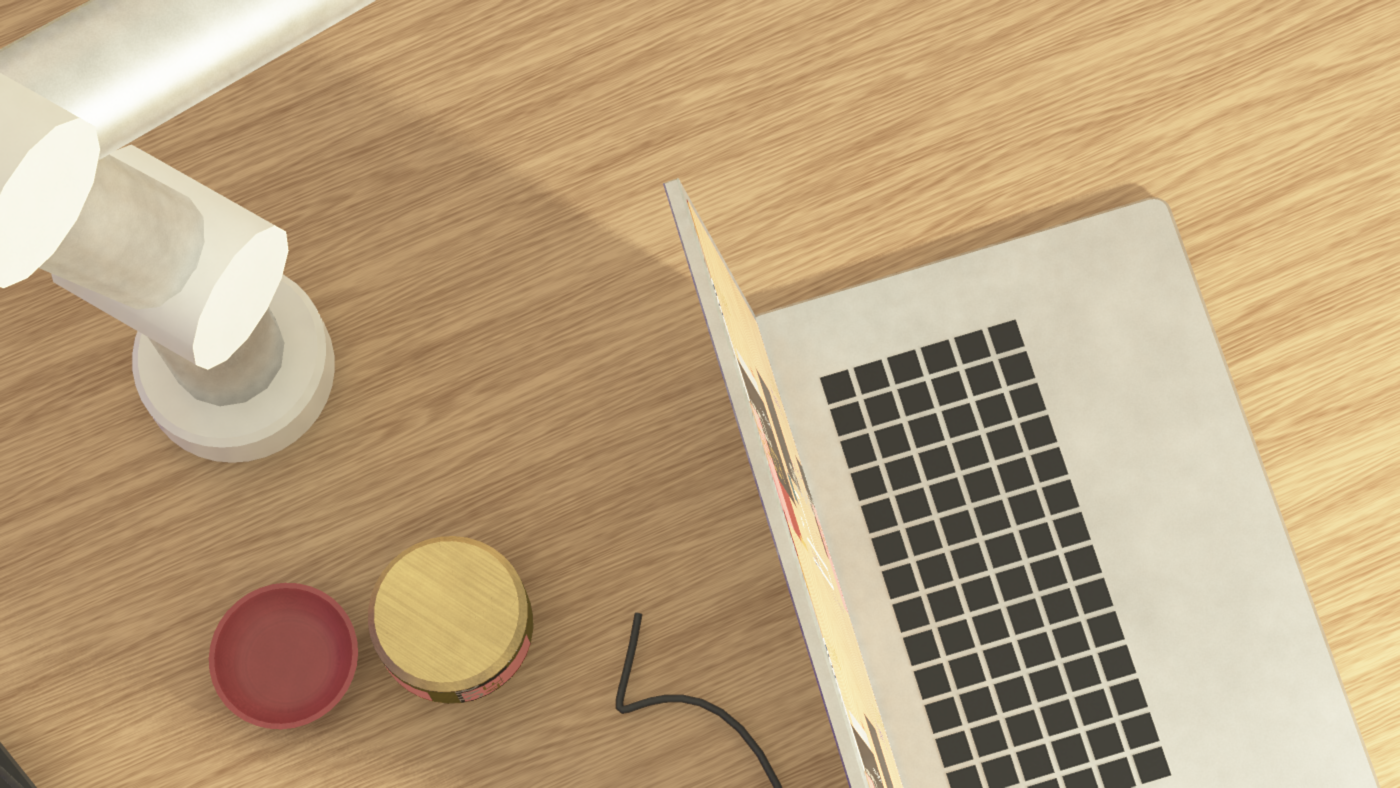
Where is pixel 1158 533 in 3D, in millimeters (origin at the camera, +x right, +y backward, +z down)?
(243, -1828, 74)

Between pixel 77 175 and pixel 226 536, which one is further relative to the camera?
pixel 226 536

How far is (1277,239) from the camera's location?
188.8cm

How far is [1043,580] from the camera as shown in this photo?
1.823 m

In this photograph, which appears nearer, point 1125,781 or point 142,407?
point 1125,781

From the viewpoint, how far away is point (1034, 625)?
5.956ft

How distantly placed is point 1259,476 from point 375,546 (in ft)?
1.562

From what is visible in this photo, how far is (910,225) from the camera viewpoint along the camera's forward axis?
1907mm

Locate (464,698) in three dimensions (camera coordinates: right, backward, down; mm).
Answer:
(-125, -1826, 161)

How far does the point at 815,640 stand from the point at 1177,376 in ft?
1.141

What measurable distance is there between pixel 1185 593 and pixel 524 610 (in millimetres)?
348

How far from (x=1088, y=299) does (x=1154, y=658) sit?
0.203 m

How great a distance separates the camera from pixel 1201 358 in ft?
6.092

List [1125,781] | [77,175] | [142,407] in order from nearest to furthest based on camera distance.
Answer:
[77,175] < [1125,781] < [142,407]

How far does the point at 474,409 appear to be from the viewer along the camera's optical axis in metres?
1.891

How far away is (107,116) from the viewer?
1492 mm

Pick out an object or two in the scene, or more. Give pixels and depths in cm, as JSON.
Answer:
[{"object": "laptop", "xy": [1031, 520], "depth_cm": 183.4}]

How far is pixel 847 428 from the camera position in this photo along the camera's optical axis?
185.8 cm
